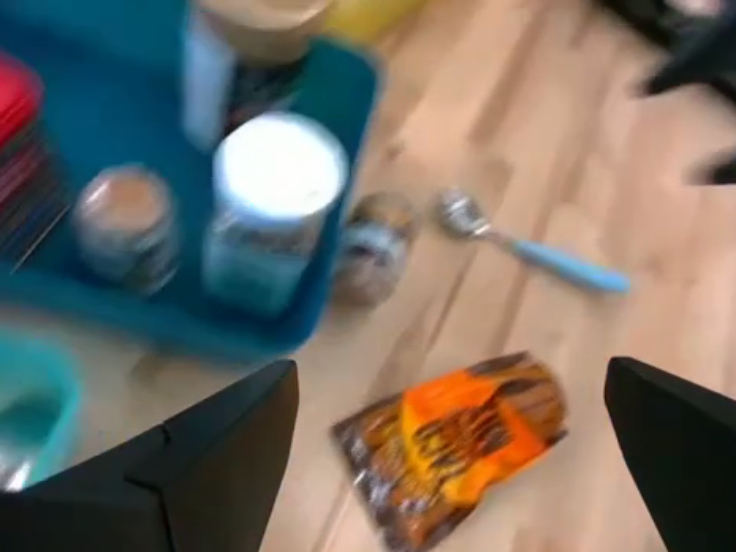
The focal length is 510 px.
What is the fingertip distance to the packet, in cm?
17.8
